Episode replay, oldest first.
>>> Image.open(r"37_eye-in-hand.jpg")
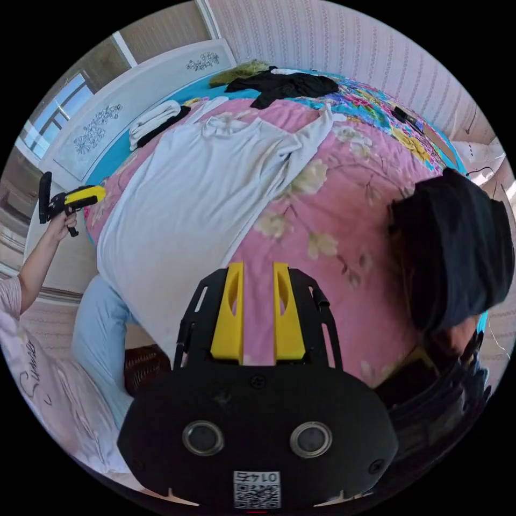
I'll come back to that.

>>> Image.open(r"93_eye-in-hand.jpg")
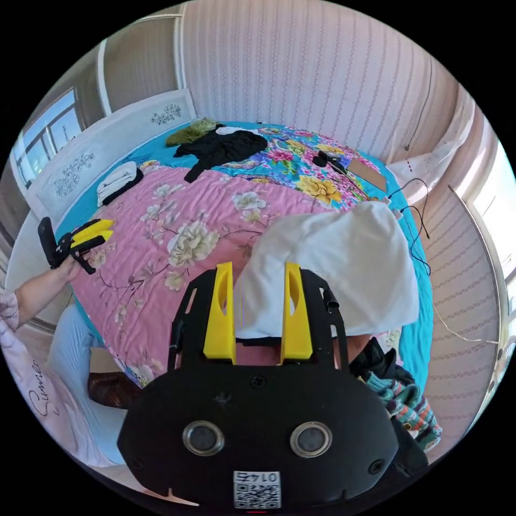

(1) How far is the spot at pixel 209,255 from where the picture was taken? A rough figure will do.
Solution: 40cm.
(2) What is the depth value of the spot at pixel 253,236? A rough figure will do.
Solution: 42cm.
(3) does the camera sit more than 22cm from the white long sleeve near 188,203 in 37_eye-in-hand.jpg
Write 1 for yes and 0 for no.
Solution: 1
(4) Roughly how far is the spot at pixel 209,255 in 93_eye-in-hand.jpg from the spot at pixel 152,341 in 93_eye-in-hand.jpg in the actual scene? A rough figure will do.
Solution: 27cm.
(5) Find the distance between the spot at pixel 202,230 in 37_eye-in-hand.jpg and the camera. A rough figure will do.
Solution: 25cm.
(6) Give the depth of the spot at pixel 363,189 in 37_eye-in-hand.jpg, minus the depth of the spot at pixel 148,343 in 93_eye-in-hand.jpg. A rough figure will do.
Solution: -5cm.
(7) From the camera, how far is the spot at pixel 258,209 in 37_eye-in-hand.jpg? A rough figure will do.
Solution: 25cm.
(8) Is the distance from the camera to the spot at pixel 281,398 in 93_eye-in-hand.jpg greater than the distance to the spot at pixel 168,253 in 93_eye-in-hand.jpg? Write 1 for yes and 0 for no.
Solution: 0
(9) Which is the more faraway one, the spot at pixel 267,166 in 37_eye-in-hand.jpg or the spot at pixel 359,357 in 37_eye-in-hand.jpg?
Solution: The spot at pixel 267,166 in 37_eye-in-hand.jpg.
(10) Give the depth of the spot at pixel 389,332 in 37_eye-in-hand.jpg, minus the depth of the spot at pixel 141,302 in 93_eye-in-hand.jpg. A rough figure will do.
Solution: -15cm.
